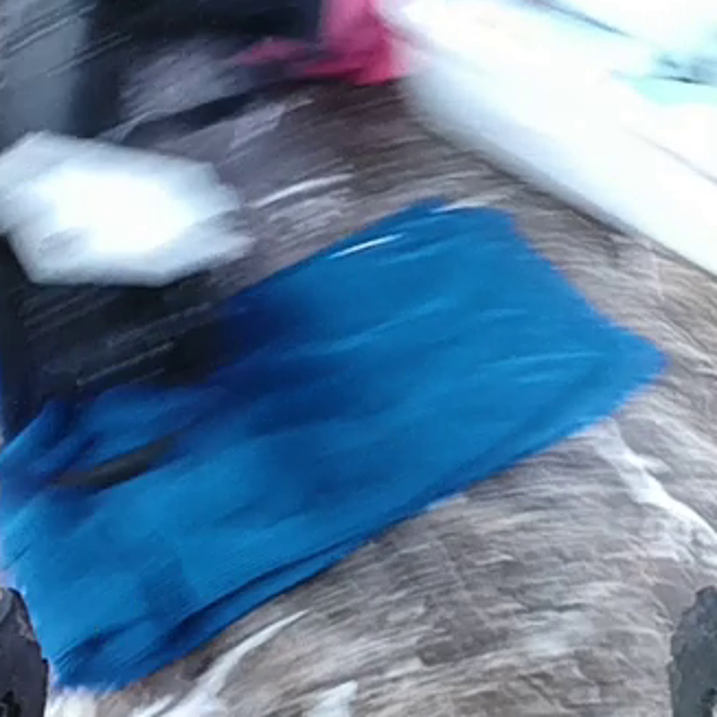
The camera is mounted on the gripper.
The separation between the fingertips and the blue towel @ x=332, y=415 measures 7.9 inches.
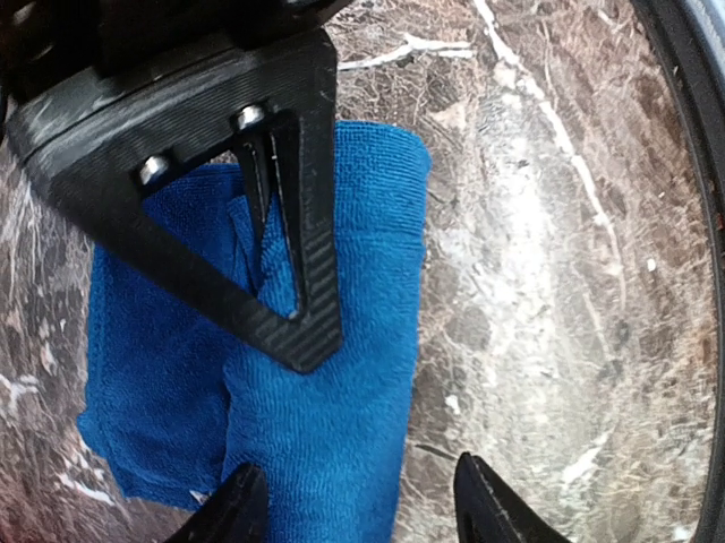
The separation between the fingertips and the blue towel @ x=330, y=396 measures 0.9 inches.
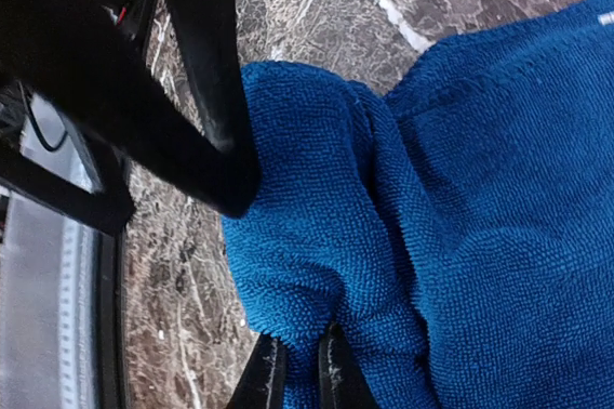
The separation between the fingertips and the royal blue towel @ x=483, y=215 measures 2.4 inches.
